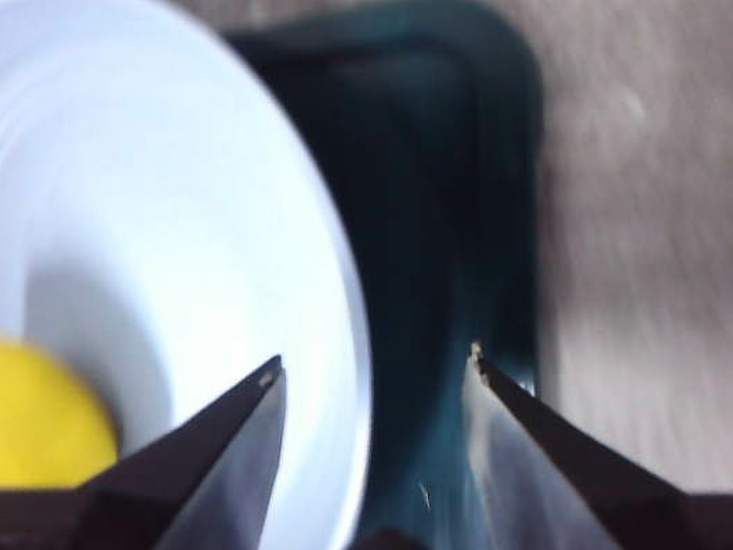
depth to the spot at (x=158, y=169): 180 mm
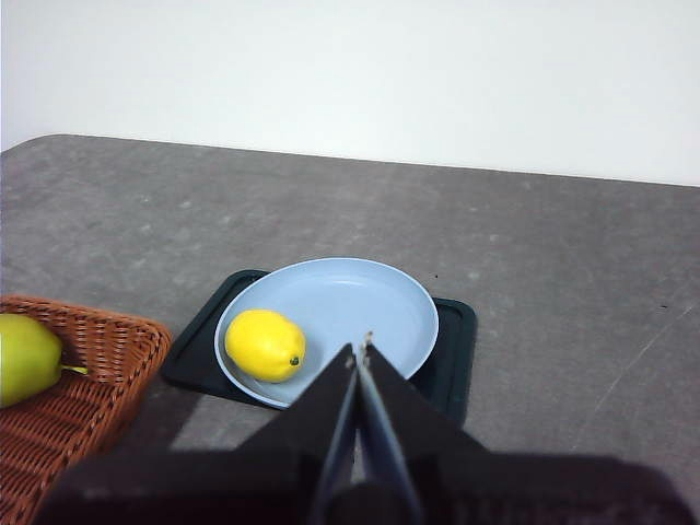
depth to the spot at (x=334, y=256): 584 mm
